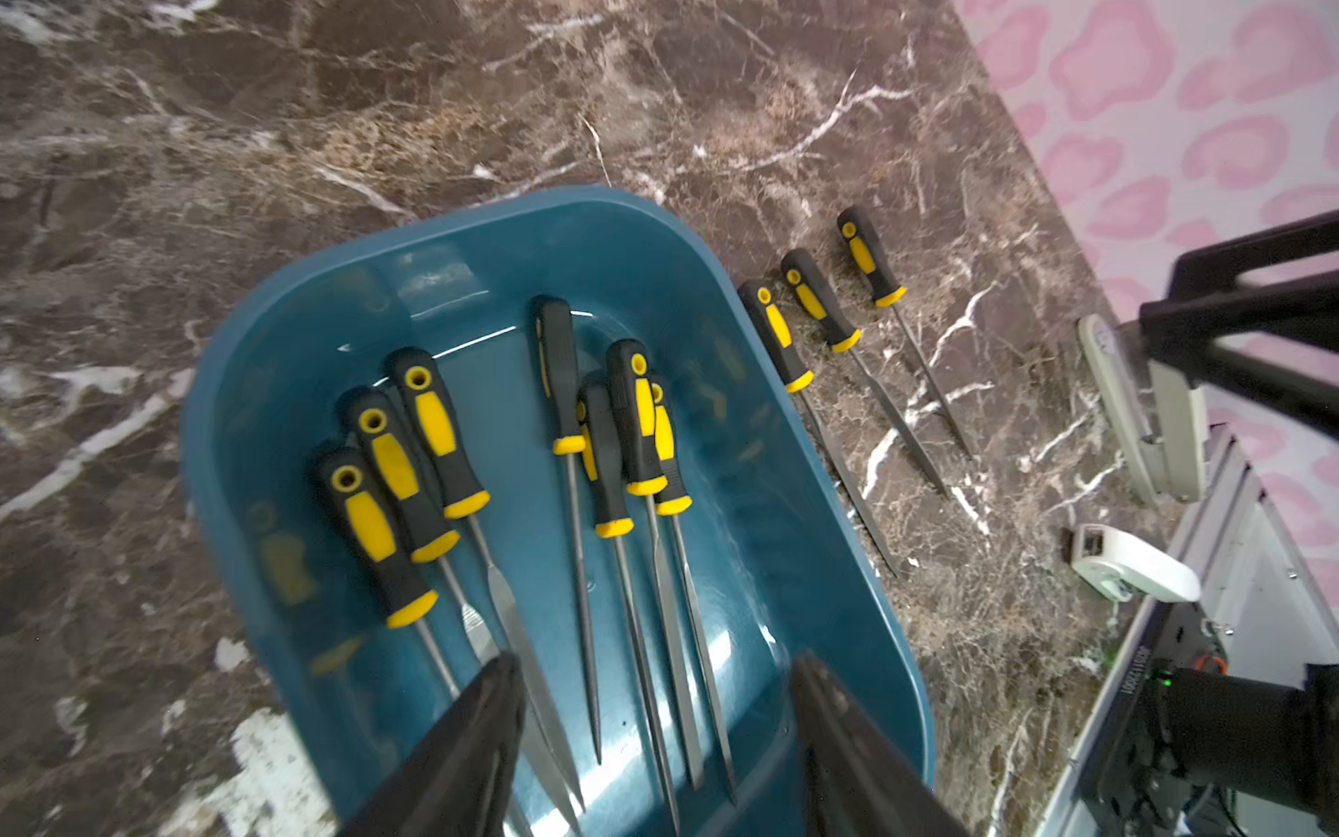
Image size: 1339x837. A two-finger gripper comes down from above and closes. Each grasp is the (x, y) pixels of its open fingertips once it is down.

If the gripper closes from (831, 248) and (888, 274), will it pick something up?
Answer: Yes

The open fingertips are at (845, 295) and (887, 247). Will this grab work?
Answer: Yes

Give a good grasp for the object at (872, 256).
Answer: [[833, 206], [891, 318]]

